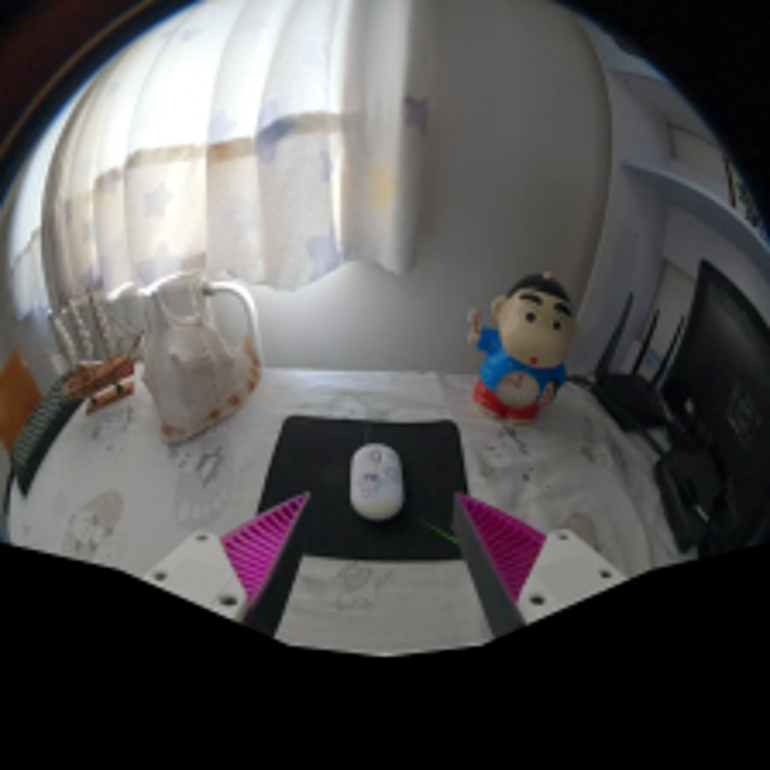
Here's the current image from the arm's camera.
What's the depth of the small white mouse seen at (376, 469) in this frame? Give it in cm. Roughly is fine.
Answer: 34 centimeters
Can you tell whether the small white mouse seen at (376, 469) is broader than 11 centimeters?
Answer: no
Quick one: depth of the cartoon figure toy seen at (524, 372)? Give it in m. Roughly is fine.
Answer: 0.39 meters
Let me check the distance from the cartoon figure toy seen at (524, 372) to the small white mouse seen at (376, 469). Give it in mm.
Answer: 241 millimeters
